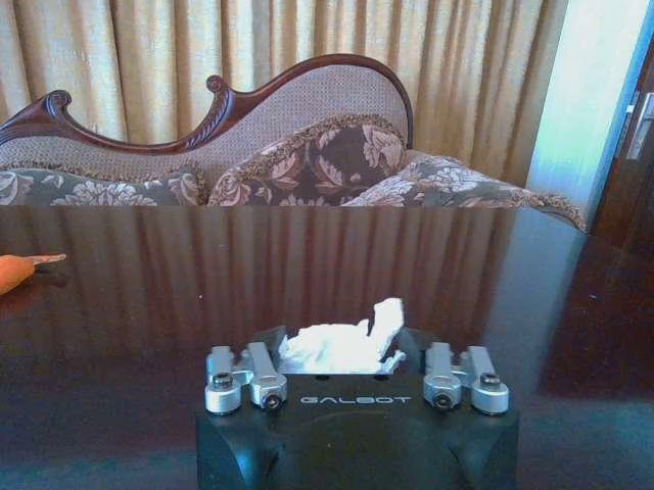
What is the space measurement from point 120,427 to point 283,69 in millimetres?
2113

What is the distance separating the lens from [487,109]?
233.7 centimetres

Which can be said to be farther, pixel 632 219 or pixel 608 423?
pixel 632 219

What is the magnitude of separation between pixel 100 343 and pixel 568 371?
28.5 cm

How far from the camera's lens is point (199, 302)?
286mm

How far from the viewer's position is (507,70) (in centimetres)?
227.9

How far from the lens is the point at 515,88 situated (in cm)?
229.6

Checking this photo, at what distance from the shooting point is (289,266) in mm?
348

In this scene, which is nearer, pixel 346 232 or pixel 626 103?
pixel 346 232

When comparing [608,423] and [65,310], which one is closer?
[608,423]

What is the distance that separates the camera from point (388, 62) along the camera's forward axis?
6.967 feet

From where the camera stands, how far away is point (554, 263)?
1.297 ft

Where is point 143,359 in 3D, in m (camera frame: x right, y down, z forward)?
(-0.102, 0.064, 0.227)

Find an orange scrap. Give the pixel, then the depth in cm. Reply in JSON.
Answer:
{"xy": [18, 272], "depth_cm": 29.1}

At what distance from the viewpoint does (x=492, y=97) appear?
7.615ft

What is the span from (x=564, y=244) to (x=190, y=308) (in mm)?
402

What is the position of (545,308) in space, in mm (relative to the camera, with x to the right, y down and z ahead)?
(176, 49, 313)

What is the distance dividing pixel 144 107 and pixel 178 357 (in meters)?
2.091

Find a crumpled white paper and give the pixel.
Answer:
(347, 342)
